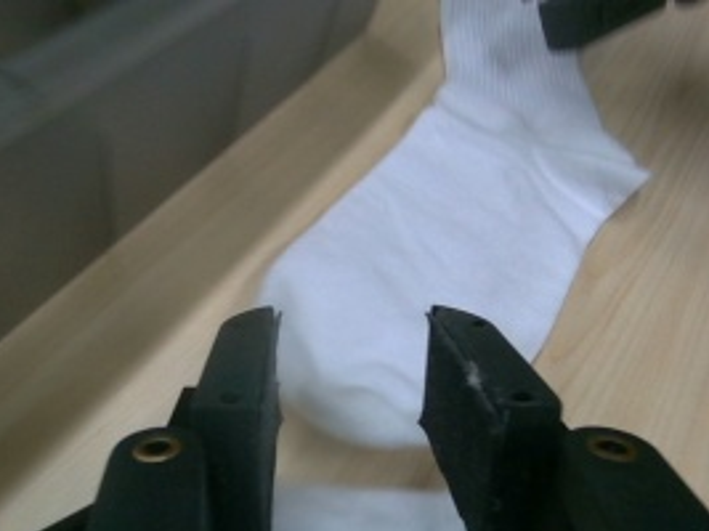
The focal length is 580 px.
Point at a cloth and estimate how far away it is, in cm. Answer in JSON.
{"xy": [460, 232], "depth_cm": 20.7}
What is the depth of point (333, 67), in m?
0.246
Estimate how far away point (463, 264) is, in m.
0.200
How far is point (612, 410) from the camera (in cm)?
18.8
